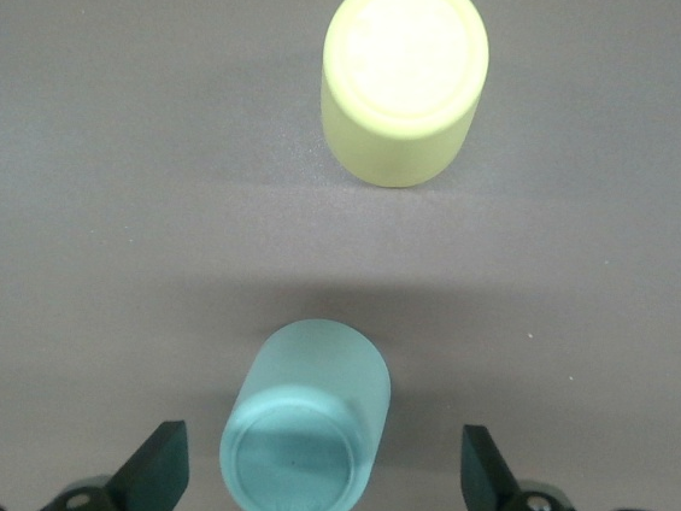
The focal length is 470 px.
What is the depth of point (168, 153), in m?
0.24
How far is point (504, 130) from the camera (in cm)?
23.8
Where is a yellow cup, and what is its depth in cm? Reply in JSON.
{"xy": [406, 42], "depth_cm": 15.7}
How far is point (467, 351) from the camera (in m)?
0.25
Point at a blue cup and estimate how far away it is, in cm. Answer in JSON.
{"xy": [301, 434], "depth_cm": 16.6}
